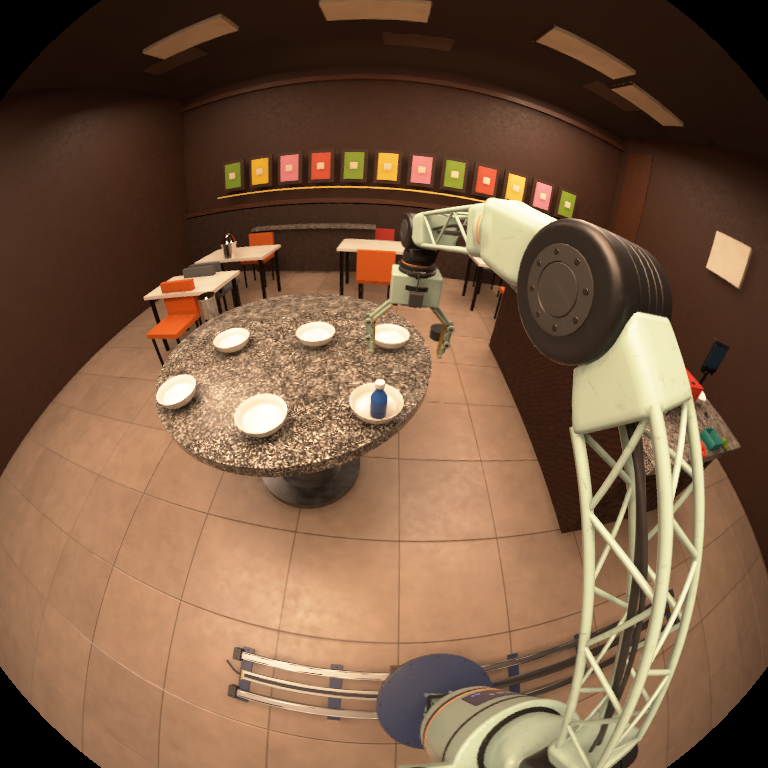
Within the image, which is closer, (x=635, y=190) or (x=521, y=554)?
(x=521, y=554)

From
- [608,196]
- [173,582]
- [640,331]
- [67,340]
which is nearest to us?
[640,331]

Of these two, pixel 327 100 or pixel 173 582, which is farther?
pixel 327 100

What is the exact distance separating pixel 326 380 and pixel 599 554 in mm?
2050

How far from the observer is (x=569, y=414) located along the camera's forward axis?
5.142ft

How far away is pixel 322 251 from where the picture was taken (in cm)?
455.4

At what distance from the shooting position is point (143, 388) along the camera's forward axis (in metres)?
2.234

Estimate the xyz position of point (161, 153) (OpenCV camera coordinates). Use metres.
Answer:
(-3.917, -4.058, 2.769)

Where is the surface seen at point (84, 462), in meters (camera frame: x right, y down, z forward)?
(-2.607, 0.683, 1.451)

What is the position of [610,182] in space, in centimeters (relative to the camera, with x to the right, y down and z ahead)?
(451.2, -401.4, 342.8)

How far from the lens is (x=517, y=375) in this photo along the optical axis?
2.367 metres

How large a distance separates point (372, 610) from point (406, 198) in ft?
17.585

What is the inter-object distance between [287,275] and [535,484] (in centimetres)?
487.0

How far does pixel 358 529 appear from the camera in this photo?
151.4cm

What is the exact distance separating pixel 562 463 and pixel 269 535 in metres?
1.869

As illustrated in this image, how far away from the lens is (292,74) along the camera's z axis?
262.5cm

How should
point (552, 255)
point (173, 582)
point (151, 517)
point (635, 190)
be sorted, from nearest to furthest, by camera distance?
point (552, 255) → point (173, 582) → point (151, 517) → point (635, 190)

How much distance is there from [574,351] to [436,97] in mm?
5503

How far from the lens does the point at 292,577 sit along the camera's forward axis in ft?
4.082

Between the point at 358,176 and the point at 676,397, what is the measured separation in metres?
5.063

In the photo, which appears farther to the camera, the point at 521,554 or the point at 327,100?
the point at 327,100

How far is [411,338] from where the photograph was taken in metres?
1.381

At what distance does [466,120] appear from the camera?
126.81 inches
